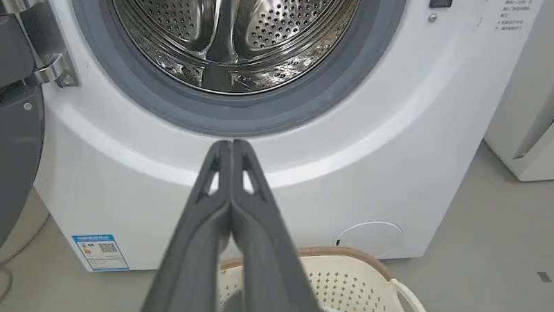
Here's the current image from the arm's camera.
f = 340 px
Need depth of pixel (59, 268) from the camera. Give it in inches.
Looks like 25.1 inches.

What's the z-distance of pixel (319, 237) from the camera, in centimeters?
Close to 57.5 centimeters.

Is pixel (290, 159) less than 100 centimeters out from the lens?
yes

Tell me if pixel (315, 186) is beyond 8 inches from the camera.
yes

